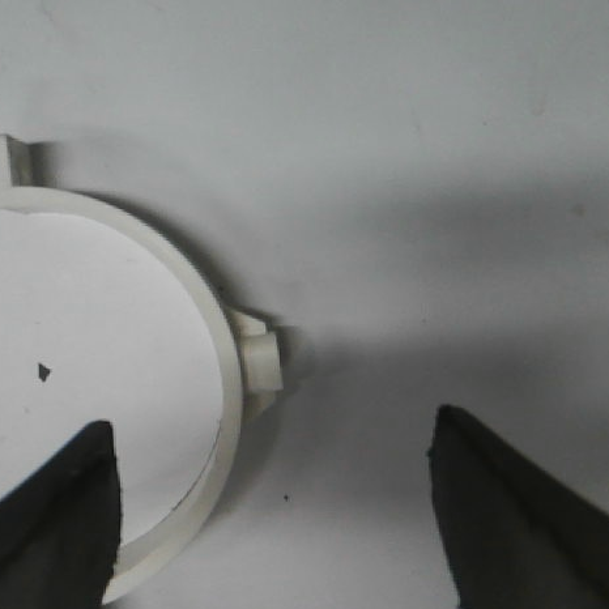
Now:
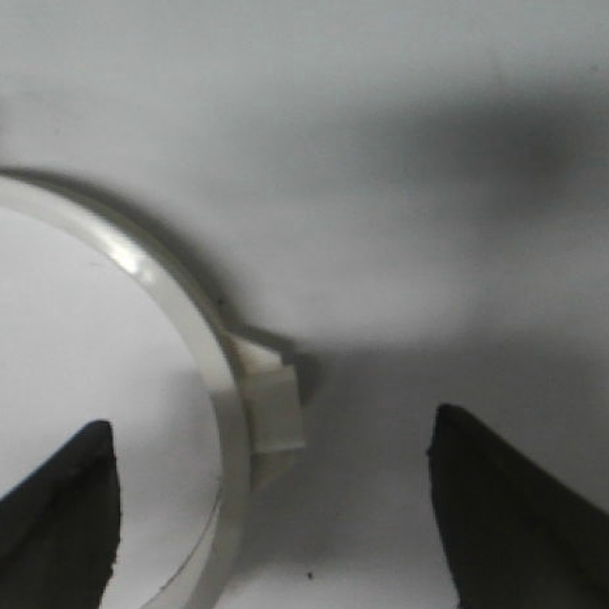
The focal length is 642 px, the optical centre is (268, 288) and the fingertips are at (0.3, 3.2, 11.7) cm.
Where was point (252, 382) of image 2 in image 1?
[244, 342]
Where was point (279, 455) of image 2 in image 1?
[264, 395]
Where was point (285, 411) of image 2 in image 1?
[269, 364]
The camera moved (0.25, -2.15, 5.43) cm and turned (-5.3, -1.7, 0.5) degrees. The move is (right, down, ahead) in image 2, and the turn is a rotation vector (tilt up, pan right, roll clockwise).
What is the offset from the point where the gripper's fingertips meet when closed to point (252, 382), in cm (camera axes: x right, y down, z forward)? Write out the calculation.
Match in image 1: (244, 342)
Lens distortion: small
With the camera's turn undone = (244, 342) rotated by (5.3, 1.7, -0.5) degrees = (263, 283)
Shift in y = 283 − 382 = -99 px
Pixels from centre = 283 − 288 = -5 px
Depth = (focal length × move down − pixels from centre × move ahead) ÷ shift = (642 × (-2.15) − (-5) × 5.43) ÷ (-99) = (-1380.3 − (-27.15)) ÷ (-99) = -1353.15 ÷ (-99) = 13.7 cm
Right of the camera = (x − centre x) × depth ÷ focal length = (252 − 268) × 13.7 ÷ 642 = -0.3 cm
Down from the camera = (y − centre y) × depth ÷ focal length = (382 − 288) × 13.7 ÷ 642 = 2.0 cm
Offset = (right, down, depth) − fingertips = (-0.3, 2.0, 13.7) − (0.3, 3.2, 11.7) = (-0.6, -1.2, 2.0) cm
Would the fingertips close on that exact spot? no
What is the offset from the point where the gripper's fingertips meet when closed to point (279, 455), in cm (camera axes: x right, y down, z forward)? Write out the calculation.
Match in image 1: (264, 395)
Lens distortion: small
With the camera's turn undone = (264, 395) rotated by (5.3, 1.7, -0.5) degrees = (284, 335)
Shift in y = 335 − 455 = -120 px
Pixels from centre = 335 − 288 = 47 px
Depth = (focal length × move down − pixels from centre × move ahead) ÷ shift = (642 × (-2.15) − 47 × 5.43) ÷ (-120) = (-1380.3 − 255.21) ÷ (-120) = -1635.51 ÷ (-120) = 13.6 cm
Right of the camera = (x − centre x) × depth ÷ focal length = (279 − 268) × 13.6 ÷ 642 = 0.2 cm
Down from the camera = (y − centre y) × depth ÷ focal length = (455 − 288) × 13.6 ÷ 642 = 3.5 cm
Offset = (right, down, depth) − fingertips = (0.2, 3.5, 13.6) − (0.3, 3.2, 11.7) = (-0.1, 0.3, 1.9) cm
Would the fingertips close on that exact spot? no
